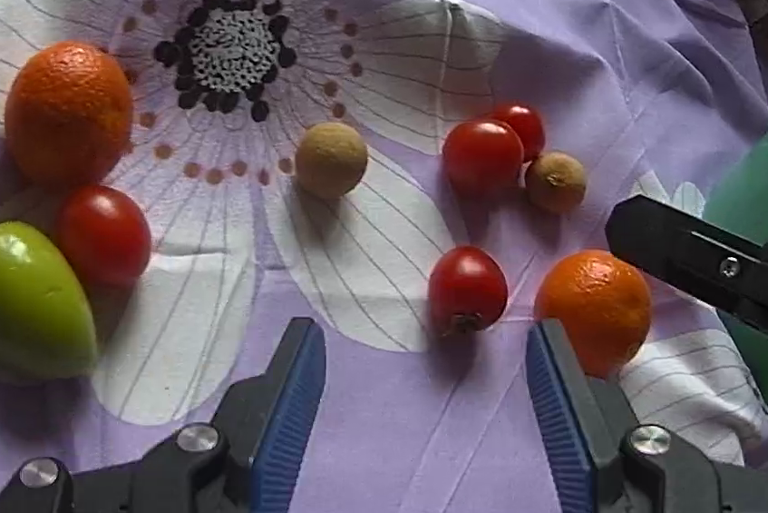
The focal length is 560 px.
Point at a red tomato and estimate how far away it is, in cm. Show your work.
Pixel: (468, 288)
Edge pixels: (462, 246), (471, 332)
Span in the image = sqrt((471 - 462)^2 + (332 - 246)^2) = 86 px
True span ≈ 2.9 cm
Depth = focal length * true span / span in the image = 560 * 2.9 / 86 = 18.9 cm
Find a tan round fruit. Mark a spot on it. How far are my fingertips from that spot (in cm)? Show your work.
Where the fingertips would meet: pixel (433, 339), depth ≈ 13.1 cm
Tan round fruit: pixel (556, 181), depth ≈ 23.2 cm
Ahead = object depth - fingertip depth = 23.2 - 13.1 = 10.1 cm
Right of the fingertips ≈ 5.2 cm
Down from the fingertips ≈ -4.0 cm
Total distance = sqrt(ahead^2 + right^2 + down^2) = sqrt(10.1^2 + 5.2^2 + (-4.0)^2) = 12.0 cm
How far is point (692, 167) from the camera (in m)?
0.335
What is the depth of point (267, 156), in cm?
18.8
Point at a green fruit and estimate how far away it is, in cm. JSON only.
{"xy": [20, 299], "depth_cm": 10.2}
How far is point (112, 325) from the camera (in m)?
0.135
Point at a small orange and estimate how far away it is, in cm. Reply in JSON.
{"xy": [594, 307], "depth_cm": 18.2}
